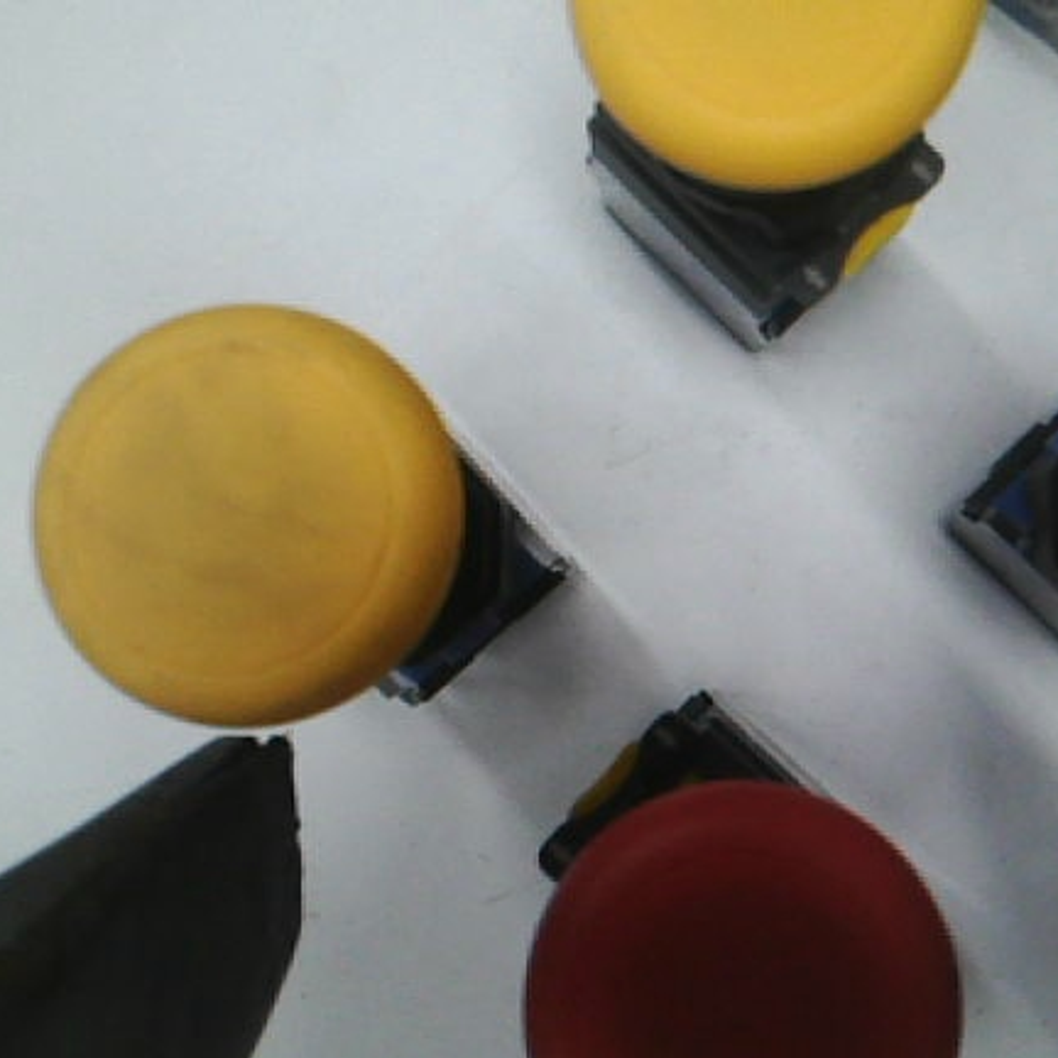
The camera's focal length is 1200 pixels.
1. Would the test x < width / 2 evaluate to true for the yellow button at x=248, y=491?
Yes
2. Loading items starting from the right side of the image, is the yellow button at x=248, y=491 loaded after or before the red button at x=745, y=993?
After
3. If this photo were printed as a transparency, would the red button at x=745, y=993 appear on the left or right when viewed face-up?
Right
